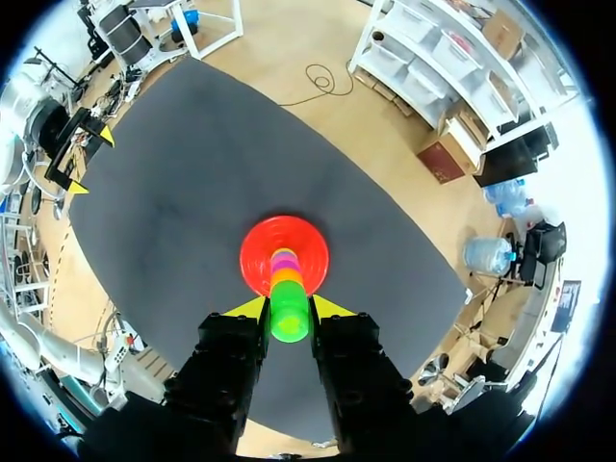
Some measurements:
* **pixel (408, 208) depth:** 121.7cm
* **pixel (189, 306) camera distance:** 38.0cm
* **pixel (384, 160) range from camera:** 122.7cm
